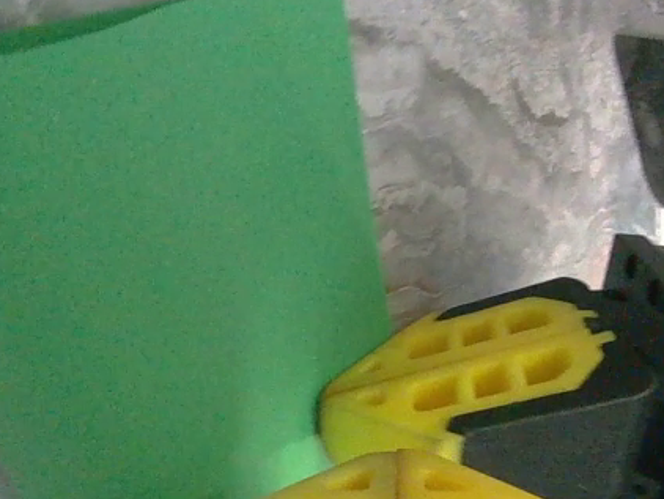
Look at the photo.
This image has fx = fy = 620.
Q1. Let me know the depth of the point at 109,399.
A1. 106 mm

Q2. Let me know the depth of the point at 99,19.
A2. 91 mm

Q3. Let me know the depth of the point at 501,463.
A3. 114 mm

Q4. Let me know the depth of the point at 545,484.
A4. 114 mm

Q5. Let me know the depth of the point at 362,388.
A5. 138 mm

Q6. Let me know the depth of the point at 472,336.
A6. 147 mm

